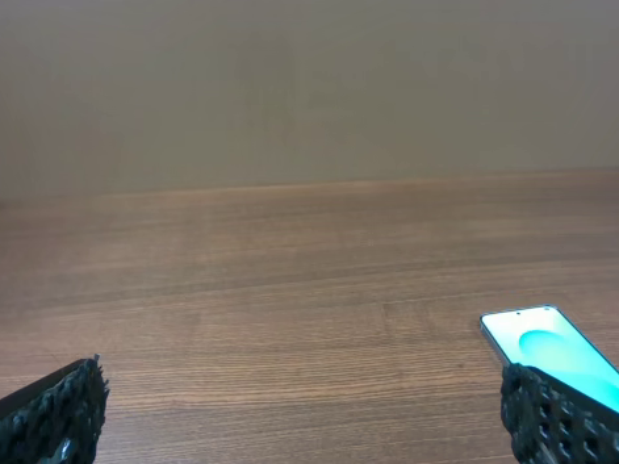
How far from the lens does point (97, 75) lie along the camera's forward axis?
535 mm

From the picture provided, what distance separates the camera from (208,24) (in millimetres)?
513

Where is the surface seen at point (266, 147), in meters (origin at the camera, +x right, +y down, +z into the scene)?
(-0.060, -0.117, 0.594)

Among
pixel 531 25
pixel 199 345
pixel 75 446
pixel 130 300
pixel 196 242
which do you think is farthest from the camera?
pixel 531 25

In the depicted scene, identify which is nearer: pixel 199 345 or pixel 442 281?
pixel 199 345

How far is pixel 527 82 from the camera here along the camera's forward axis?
0.568 metres

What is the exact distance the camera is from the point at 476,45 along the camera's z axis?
54.0 centimetres

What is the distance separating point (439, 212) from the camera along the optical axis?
0.530m

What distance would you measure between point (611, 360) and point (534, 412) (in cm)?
29.3

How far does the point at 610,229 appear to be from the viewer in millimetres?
480

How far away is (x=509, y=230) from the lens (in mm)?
485

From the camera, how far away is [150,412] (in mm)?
290

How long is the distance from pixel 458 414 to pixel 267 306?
180mm

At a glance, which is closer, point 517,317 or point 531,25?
point 517,317

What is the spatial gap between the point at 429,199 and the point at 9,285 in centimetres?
49.0

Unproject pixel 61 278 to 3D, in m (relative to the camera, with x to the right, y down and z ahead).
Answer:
(-0.256, 0.047, 0.438)

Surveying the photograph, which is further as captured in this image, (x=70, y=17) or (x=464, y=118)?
(x=464, y=118)

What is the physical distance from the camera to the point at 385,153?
23.91 inches

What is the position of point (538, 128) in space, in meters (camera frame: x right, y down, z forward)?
(0.325, -0.148, 0.601)

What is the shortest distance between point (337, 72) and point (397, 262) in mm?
266

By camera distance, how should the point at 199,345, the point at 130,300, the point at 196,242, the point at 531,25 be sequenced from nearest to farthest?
the point at 199,345 → the point at 130,300 → the point at 196,242 → the point at 531,25

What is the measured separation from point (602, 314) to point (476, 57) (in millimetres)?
354

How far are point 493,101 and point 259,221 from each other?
357 millimetres
